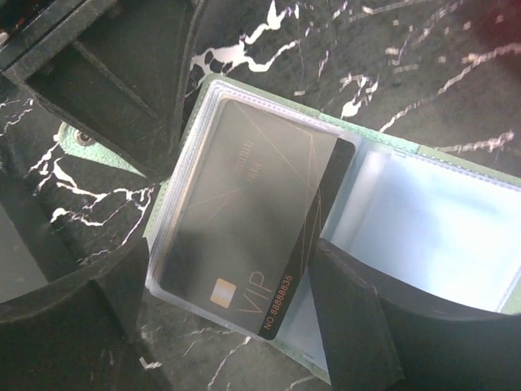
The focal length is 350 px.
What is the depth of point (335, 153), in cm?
13.6
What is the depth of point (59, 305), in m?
0.077
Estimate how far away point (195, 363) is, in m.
0.177
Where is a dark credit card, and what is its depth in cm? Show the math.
Location: (273, 166)
Edges: (209, 311), (290, 121)
Size in pixels = sqrt((290 - 209)**2 + (311 - 121)**2) = 207 px
True size ~ 8.7 cm
Distance from the camera = focal length * true size / size in pixels = 350 * 8.7 / 207 = 14.7 cm
